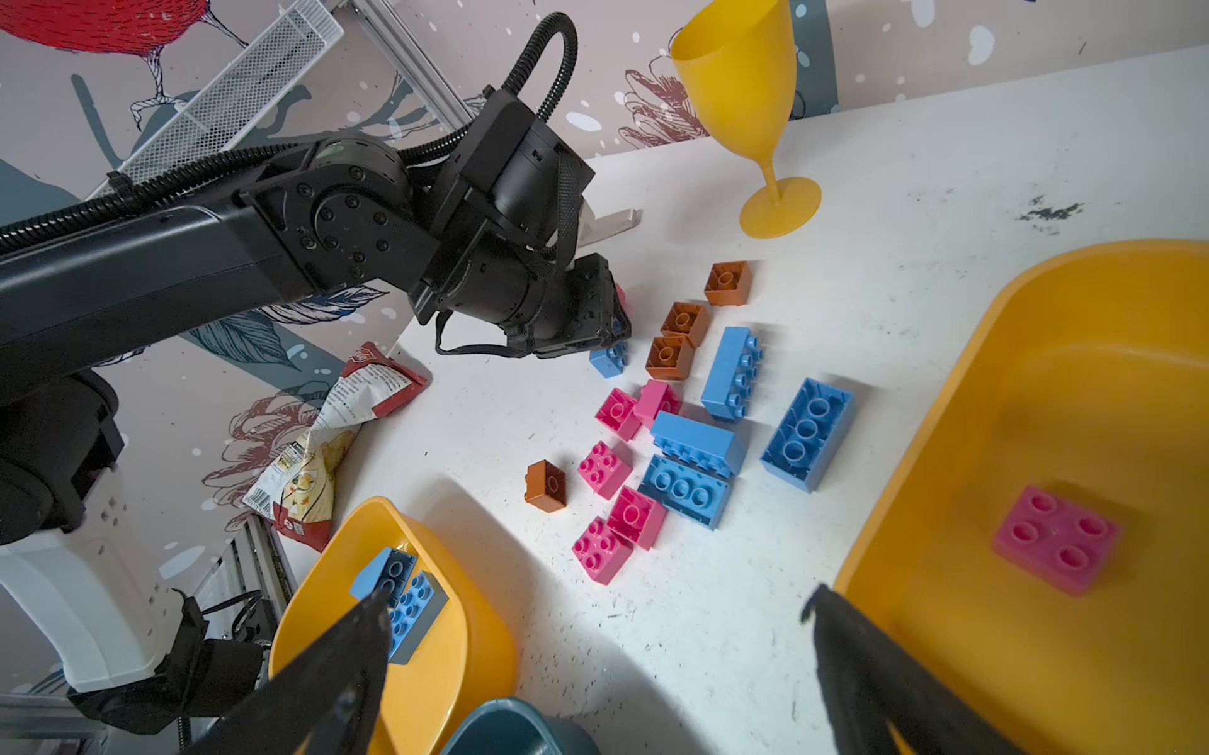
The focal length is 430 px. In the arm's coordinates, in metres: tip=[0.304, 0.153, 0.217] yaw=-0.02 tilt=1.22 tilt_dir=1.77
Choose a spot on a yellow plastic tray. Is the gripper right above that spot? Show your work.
Yellow plastic tray: at (1072, 404)
Where the gripper would land: (791, 690)
Gap right in the picture ≈ 0.177 m
Gap up in the picture ≈ 0.106 m
Picture right, in the arm's axes = (cos(yaw), sin(yaw)) = (cos(-0.02), sin(-0.02)) = (1.000, -0.020)
Picture up, in the arm's axes = (-sin(yaw), cos(yaw)) = (0.020, 1.000)
Move = gap right × picture right + gap up × picture up = 0.177 × (1.000, -0.020) + 0.106 × (0.020, 1.000) = (0.179, 0.102) m
Target = tip + move = (0.304, 0.153) + (0.179, 0.102) = (0.483, 0.255) m
Distance to move = √(0.179² + 0.102²) = 0.206 m
Lined up (within 0.02 m)? 0.206 ≥ 0.02, so no
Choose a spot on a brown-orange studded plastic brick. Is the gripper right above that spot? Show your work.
Brown-orange studded plastic brick: at (728, 287)
Where the gripper would land: (791, 690)
Gap right in the picture ≈ 0.029 m (measured in the arm's xy plane; from this camera angle, the point appears left of the landing spot)
Gap up in the picture ≈ 0.272 m
Picture right, in the arm's axes = (cos(yaw), sin(yaw)) = (cos(-0.02), sin(-0.02)) = (1.000, -0.020)
Picture up, in the arm's axes = (-sin(yaw), cos(yaw)) = (0.020, 1.000)
Move = gap right × picture right + gap up × picture up = 0.029 × (1.000, -0.020) + 0.272 × (0.020, 1.000) = (0.034, 0.271) m
Target = tip + move = (0.304, 0.153) + (0.034, 0.271) = (0.338, 0.424) m
Distance to move = √(0.034² + 0.271²) = 0.273 m
Lined up (within 0.02 m)? 0.273 ≥ 0.02, so no
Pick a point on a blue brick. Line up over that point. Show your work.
Blue brick: at (803, 444)
Where the gripper would land: (791, 690)
Gap right in the picture ≈ 0.046 m
Gap up in the picture ≈ 0.119 m
Picture right, in the arm's axes = (cos(yaw), sin(yaw)) = (cos(-0.02), sin(-0.02)) = (1.000, -0.020)
Picture up, in the arm's axes = (-sin(yaw), cos(yaw)) = (0.020, 1.000)
Move = gap right × picture right + gap up × picture up = 0.046 × (1.000, -0.020) + 0.119 × (0.020, 1.000) = (0.048, 0.118) m
Target = tip + move = (0.304, 0.153) + (0.048, 0.118) = (0.352, 0.271) m
Distance to move = √(0.048² + 0.118²) = 0.127 m
Lined up to begin with (within 0.02 m)? 0.127 ≥ 0.02, so no
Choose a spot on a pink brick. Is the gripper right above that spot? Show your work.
Pink brick: at (1051, 538)
Where the gripper would land: (791, 690)
Gap right in the picture ≈ 0.132 m
Gap up in the picture ≈ 0.044 m
Picture right, in the arm's axes = (cos(yaw), sin(yaw)) = (cos(-0.02), sin(-0.02)) = (1.000, -0.020)
Picture up, in the arm's axes = (-sin(yaw), cos(yaw)) = (0.020, 1.000)
Move = gap right × picture right + gap up × picture up = 0.132 × (1.000, -0.020) + 0.044 × (0.020, 1.000) = (0.133, 0.041) m
Target = tip + move = (0.304, 0.153) + (0.133, 0.041) = (0.437, 0.194) m
Distance to move = √(0.133² + 0.041²) = 0.139 m
Lined up (within 0.02 m)? 0.139 ≥ 0.02, so no
